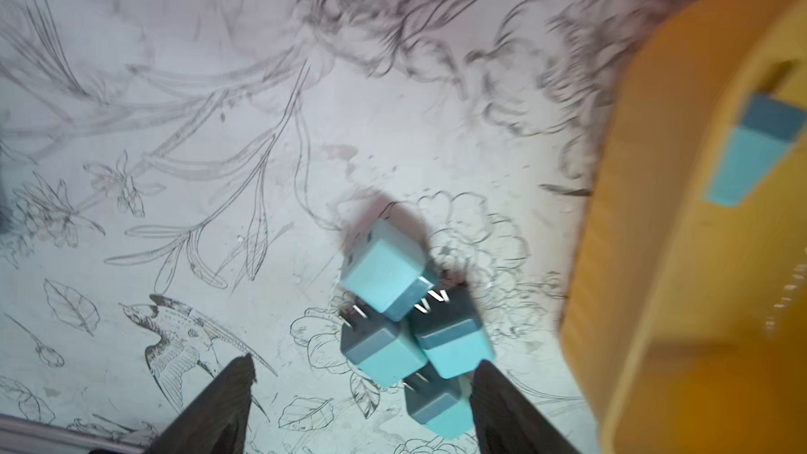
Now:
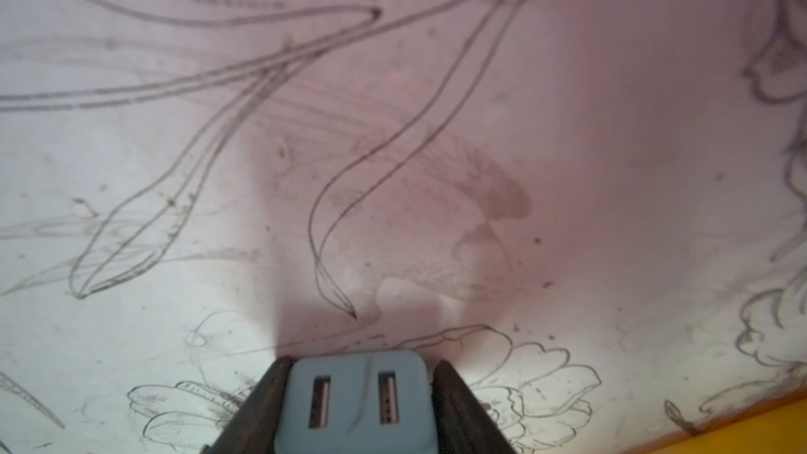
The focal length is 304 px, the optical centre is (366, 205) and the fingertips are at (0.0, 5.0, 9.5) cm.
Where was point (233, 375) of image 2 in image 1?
[321, 294]
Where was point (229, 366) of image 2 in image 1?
[317, 288]
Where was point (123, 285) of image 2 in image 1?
[262, 265]
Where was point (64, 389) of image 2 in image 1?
[268, 341]
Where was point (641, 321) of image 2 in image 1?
[454, 156]
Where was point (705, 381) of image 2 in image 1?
[539, 161]
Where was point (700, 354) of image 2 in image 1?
[509, 150]
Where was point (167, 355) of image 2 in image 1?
[292, 295]
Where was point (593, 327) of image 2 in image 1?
[436, 172]
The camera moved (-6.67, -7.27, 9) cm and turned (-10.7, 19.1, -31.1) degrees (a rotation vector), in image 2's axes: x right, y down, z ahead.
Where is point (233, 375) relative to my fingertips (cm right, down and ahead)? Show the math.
Match in image 1: (321, 294)
Lens distortion: small
Without the rotation = (321, 294) rotated by (10.7, -19.1, 31.1) degrees = (185, 177)
Shift in y = 177 − 375 = -198 px
Pixels from centre = 177 − 205 = -28 px
Depth = (focal length × move down − pixels from centre × move ahead) ÷ shift = (304 × (-7.27) − (-28) × 9) ÷ (-198) = (-2210.08 − (-252)) ÷ (-198) = -1958.08 ÷ (-198) = 9.9 cm
Right of the camera ≈ -4.3 cm
Down from the camera ≈ 5.2 cm
From the fingertips = (right, down, depth) − fingertips = (-4.3, 5.2, 9.9) − (0.0, 5.0, 9.5) = (-4.3, 0.2, 0.4) cm
Between the fingers? maybe
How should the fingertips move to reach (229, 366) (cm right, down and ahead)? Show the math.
Match in image 1: (317, 288)
Lens distortion: small
Without the rotation = (317, 288) rotated by (10.7, -19.1, 31.1) degrees = (184, 169)
Shift in y = 169 − 366 = -197 px
Pixels from centre = 169 − 205 = -36 px
Depth = (focal length × move down − pixels from centre × move ahead) ÷ shift = (304 × (-7.27) − (-36) × 9) ÷ (-197) = (-2210.08 − (-324)) ÷ (-197) = -1886.08 ÷ (-197) = 9.6 cm
Right of the camera ≈ -4.3 cm
Down from the camera ≈ 4.8 cm
From the fingertips = (right, down, depth) − fingertips = (-4.3, 4.8, 9.6) − (0.0, 5.0, 9.5) = (-4.3, -0.2, 0.1) cm
Between the fingers? maybe
